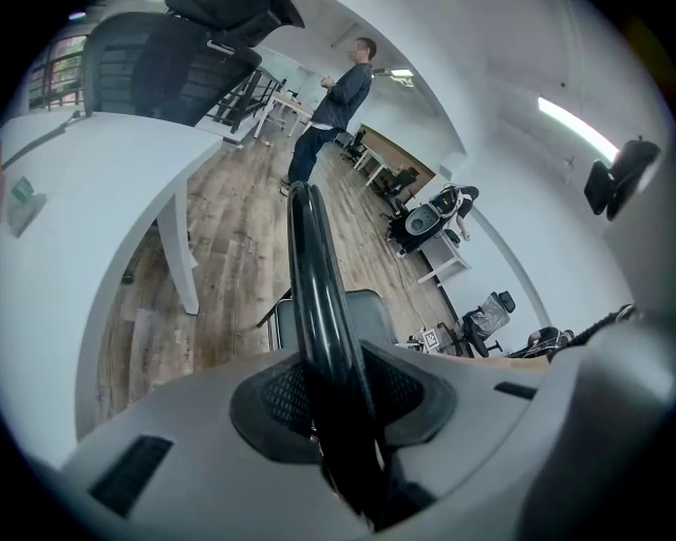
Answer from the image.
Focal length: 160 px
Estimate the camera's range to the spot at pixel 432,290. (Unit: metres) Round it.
2.5
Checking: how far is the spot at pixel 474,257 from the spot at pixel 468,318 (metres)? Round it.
1.3
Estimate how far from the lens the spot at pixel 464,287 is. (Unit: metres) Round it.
2.4
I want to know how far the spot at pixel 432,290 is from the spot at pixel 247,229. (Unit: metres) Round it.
2.8
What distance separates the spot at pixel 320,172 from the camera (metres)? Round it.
2.5
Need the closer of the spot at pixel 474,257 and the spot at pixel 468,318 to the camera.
spot at pixel 468,318
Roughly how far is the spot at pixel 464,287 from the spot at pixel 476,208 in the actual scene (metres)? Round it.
1.5
